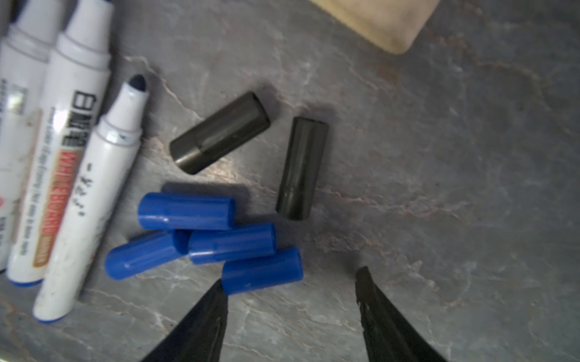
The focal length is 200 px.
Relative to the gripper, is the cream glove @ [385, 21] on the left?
nope

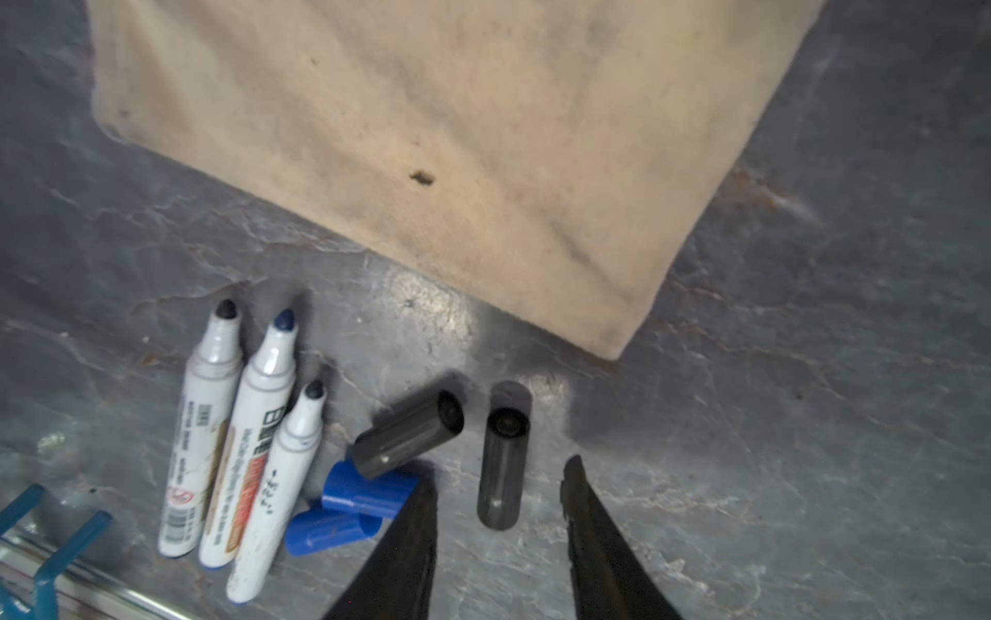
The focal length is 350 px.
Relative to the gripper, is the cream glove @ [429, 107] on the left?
yep

